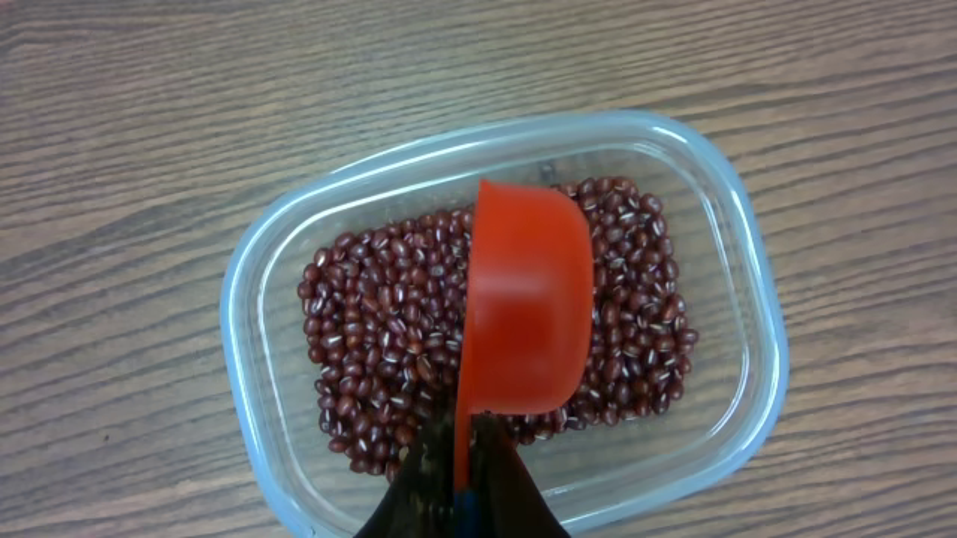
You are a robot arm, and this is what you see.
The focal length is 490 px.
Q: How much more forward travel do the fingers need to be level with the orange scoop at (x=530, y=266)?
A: It's 3 cm.
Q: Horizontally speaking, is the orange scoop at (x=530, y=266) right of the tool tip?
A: Yes
